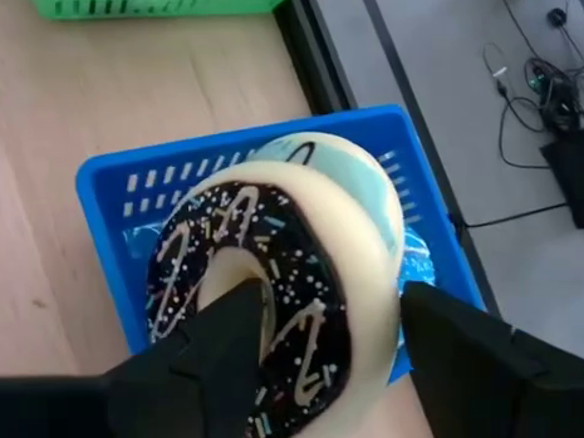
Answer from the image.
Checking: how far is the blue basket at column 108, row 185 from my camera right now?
around 14.3 cm
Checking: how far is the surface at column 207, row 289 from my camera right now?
around 10.8 cm
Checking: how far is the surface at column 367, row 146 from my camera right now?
around 20.9 cm
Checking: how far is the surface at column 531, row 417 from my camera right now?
around 5.6 cm
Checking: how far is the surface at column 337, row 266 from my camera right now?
around 8.9 cm
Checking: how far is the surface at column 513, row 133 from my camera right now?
around 180.6 cm
